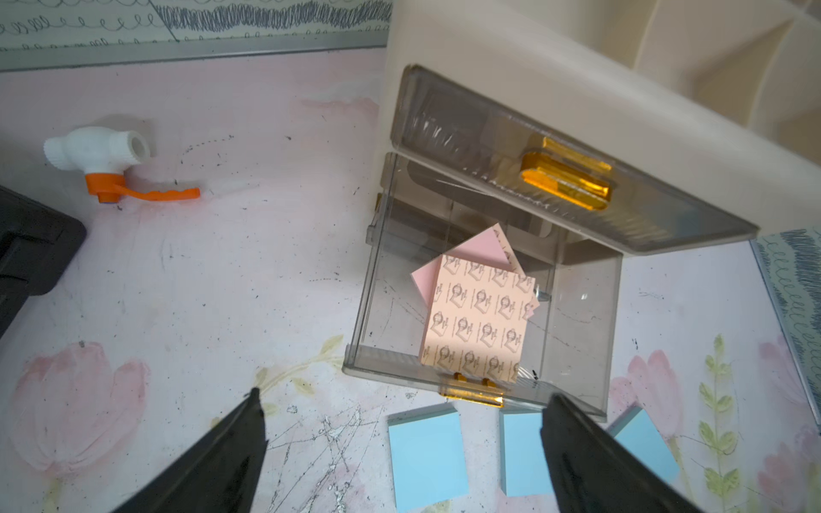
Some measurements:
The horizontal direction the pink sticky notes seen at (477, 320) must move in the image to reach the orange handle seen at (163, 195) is left.
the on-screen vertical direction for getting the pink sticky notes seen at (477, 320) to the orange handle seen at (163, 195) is up
